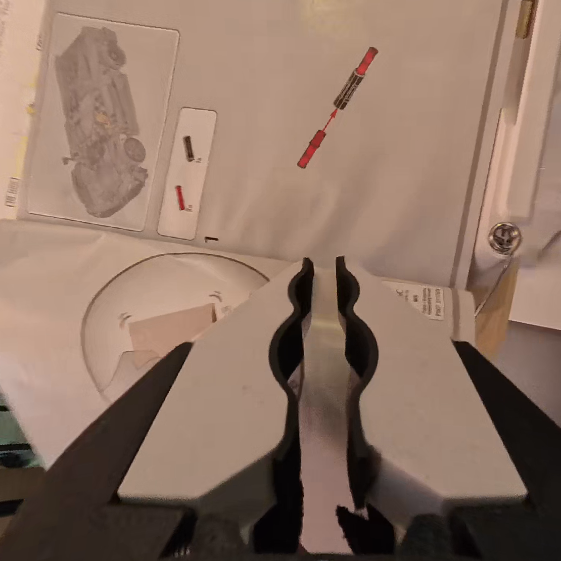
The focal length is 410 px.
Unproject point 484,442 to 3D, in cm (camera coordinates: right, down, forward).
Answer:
(3.6, 2.9, 6.6)

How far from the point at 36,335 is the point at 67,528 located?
12.0cm

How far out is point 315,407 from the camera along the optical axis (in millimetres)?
142

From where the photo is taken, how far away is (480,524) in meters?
0.054

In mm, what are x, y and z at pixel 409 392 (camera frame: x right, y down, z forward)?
(26, 23, 78)

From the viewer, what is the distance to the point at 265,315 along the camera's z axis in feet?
0.343

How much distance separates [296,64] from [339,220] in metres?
0.065

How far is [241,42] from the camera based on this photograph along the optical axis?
0.175m

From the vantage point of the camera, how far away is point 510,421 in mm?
69

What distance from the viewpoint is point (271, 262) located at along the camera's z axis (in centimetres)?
15.8

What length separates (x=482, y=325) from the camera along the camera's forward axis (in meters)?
0.152

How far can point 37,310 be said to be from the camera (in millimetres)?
165

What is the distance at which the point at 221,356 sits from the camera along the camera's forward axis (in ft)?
0.302

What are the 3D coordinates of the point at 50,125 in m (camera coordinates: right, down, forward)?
(-0.095, -0.065, 0.192)
